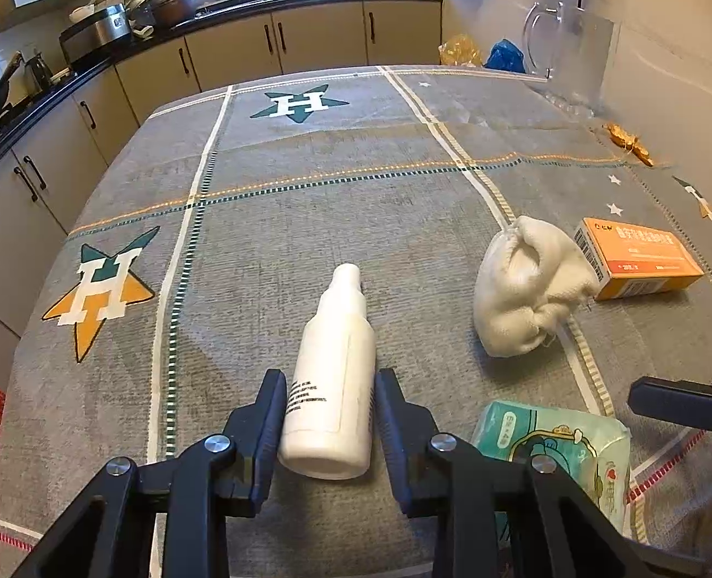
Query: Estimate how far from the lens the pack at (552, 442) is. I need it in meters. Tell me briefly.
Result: About 0.100 m from the camera.
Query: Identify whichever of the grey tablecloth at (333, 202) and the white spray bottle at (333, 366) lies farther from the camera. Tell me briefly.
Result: The grey tablecloth is the more distant one.
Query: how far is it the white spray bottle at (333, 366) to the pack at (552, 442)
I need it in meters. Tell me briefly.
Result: Approximately 0.088 m.
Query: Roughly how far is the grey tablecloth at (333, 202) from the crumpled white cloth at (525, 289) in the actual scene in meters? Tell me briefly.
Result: 0.141 m
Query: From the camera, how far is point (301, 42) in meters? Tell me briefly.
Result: The camera is 1.087 m from point (301, 42).
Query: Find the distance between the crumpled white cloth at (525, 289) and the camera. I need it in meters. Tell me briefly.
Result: About 0.110 m.
